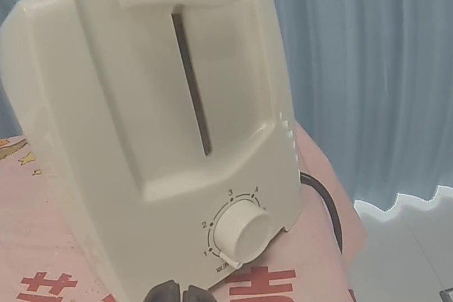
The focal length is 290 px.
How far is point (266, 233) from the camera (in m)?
0.135
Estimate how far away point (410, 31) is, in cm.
72.6
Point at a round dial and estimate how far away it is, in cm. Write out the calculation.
Location: (238, 229)
Edge pixels: (220, 255), (262, 208)
Size in pixels = √((262 - 220)² + (255 - 208)²) = 63 px
Physical size ≈ 2.9 cm
Distance = focal length × physical size / size in pixels = 290 × 2.9 / 63 = 13.3 cm
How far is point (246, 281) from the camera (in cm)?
15.3
